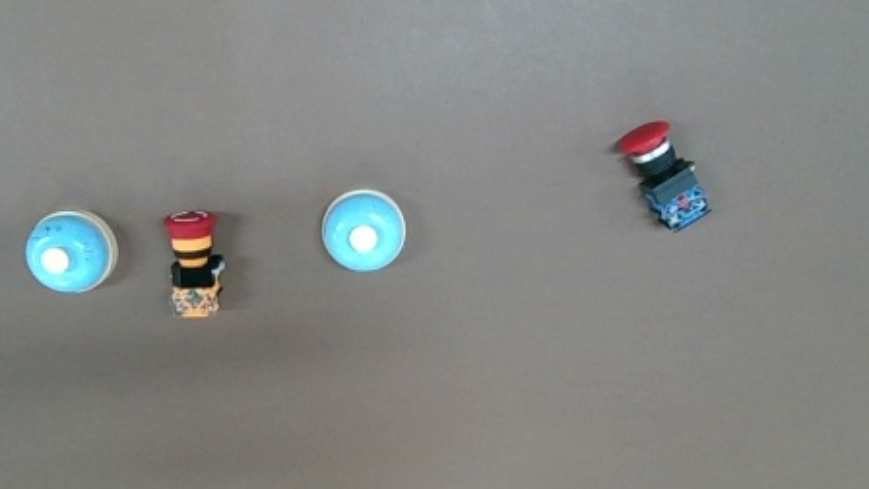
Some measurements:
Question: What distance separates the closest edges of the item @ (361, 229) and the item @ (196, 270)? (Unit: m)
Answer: 0.078

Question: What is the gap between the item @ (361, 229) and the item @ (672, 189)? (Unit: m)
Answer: 0.170

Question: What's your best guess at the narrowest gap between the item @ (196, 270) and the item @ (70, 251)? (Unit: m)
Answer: 0.041

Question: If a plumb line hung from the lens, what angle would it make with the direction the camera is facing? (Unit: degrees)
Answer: 12

